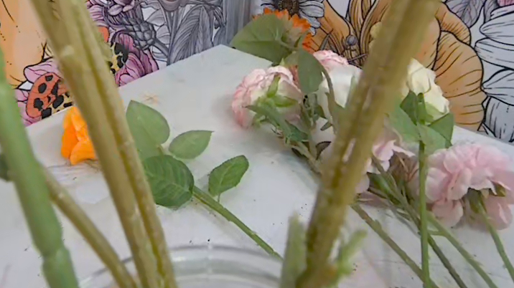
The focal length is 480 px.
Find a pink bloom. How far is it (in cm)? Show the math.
Location: (265, 81)
Opposite edges: (231, 105), (295, 82)
Size in pixels = √((295 - 231)² + (105 - 82)²) = 68 px
Real size ≈ 7.4 cm
Distance from the camera = focal length × real size / size in pixels = 480 × 7.4 / 68 = 52.2 cm
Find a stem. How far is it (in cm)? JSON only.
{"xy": [423, 230], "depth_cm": 36.2}
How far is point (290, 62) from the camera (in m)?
0.553
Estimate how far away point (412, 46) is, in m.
0.073
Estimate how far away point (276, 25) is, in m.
0.714
